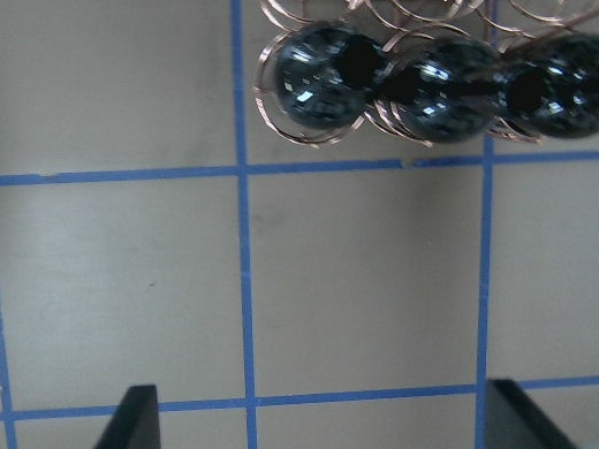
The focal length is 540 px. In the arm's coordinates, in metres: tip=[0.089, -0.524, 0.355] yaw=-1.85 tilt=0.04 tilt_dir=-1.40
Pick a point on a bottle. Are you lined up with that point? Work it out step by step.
Bottle: at (330, 67)
Where the gripper would land: (277, 222)
Error right in the picture ≈ 0.029 m
Error up in the picture ≈ 0.121 m
Picture right, in the arm's axes = (cos(yaw), sin(yaw)) = (cos(-1.85), sin(-1.85)) = (-0.276, -0.961)
Picture up, in the arm's axes = (-sin(yaw), cos(yaw)) = (0.961, -0.276)
Move = error right · picture right + error up · picture up = 0.029 · (-0.276, -0.961) + 0.121 · (0.961, -0.276) = (0.108, -0.061) m
Goal = tip + move = (0.089, -0.524) + (0.108, -0.061) = (0.197, -0.585) m
Distance to move = √(0.108² + (-0.061)²) = 0.124 m
Lined up (within 0.02 m)? 0.124 ≥ 0.02, so no
